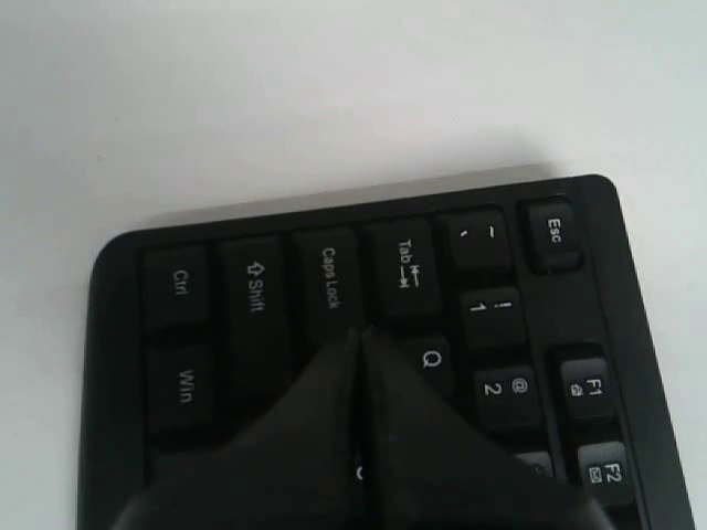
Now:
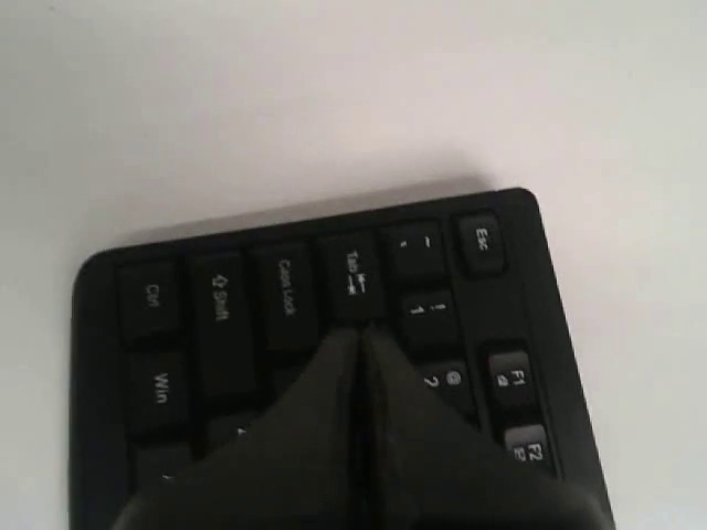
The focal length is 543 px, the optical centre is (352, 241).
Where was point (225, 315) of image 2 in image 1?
[260, 306]
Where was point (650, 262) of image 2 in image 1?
out of view
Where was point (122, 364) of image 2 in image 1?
[143, 359]
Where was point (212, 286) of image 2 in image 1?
[247, 274]
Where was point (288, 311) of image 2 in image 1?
[332, 305]
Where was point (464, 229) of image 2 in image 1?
[533, 218]
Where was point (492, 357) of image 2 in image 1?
[564, 363]
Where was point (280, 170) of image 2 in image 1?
[320, 150]
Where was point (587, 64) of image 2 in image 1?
[663, 42]
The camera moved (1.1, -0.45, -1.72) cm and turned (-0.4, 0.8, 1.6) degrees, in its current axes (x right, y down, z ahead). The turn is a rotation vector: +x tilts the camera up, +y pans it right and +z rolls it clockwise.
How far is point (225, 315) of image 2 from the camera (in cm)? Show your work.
Same point in image 1: (260, 306)
Lens distortion: small
Corrected for the turn = (260, 306) rotated by (0.4, -0.8, -1.6) degrees = (254, 305)
Shift in x = 254 − 225 = 29 px
Pixels from centre = 254 − 352 = -98 px
Depth = (focal length × move right − pixels from centre × move ahead) / shift = (543 × 1.1 − (-98) × (-1.72)) / 29 = (597.3 − 168.56) / 29 = 428.74 / 29 = 14.8 cm
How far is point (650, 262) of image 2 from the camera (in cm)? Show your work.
Same point in image 1: out of view, so can't triangulate
Estimated depth ≈ 17.0 cm
